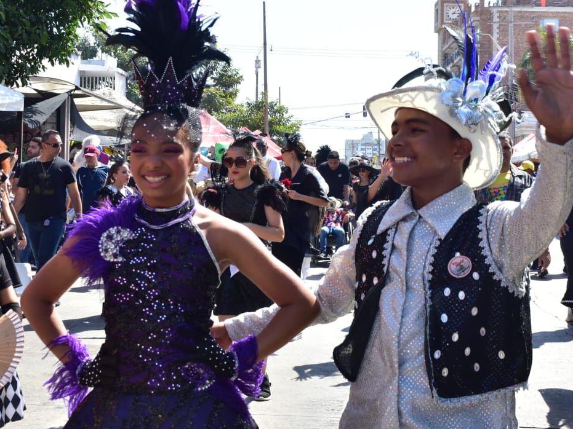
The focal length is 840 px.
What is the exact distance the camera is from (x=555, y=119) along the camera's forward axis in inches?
85.6

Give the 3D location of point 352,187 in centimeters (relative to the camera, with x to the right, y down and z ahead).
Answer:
(138, -56, 1748)

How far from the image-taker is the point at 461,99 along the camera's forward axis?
2631 mm

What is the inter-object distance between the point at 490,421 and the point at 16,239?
251 inches

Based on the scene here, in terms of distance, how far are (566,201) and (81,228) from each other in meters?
1.50

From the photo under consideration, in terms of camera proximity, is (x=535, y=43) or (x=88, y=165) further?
(x=88, y=165)

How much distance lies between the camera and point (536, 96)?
86.3 inches

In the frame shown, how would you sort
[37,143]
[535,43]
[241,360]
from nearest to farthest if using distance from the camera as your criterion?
[535,43] → [241,360] → [37,143]

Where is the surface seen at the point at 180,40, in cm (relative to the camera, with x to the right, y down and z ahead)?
(-39, -63, 303)

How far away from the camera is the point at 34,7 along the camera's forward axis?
14081mm

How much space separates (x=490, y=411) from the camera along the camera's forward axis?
8.27ft

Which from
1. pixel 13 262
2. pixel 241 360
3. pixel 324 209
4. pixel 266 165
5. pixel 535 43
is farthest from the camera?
pixel 324 209

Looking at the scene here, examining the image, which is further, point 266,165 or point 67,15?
point 67,15

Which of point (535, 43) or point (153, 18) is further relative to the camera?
point (153, 18)

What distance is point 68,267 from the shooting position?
2737 millimetres

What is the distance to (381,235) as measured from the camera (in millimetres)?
2696

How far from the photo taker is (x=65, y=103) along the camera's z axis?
16285 mm

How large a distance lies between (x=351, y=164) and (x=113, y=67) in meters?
38.1

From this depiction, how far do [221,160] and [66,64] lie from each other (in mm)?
8149

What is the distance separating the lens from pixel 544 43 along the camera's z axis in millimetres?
2229

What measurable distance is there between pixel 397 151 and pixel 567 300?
16.0 feet

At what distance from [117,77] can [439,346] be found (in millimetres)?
53143

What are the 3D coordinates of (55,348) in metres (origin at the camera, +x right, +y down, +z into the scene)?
(-0.75, 0.43, 2.73)
